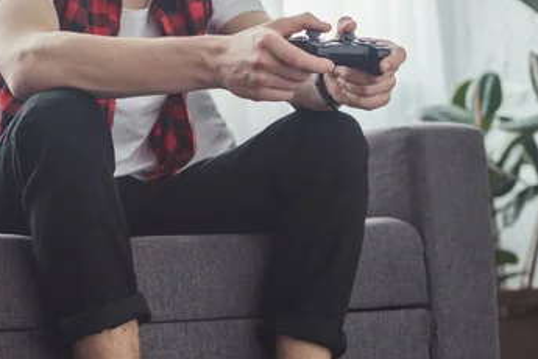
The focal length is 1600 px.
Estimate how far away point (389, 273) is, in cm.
285.0
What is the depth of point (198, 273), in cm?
264.1
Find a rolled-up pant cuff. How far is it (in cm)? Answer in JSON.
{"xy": [106, 317], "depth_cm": 235.2}
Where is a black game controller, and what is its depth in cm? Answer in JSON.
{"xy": [345, 50], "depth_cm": 250.0}
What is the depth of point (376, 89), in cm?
256.0
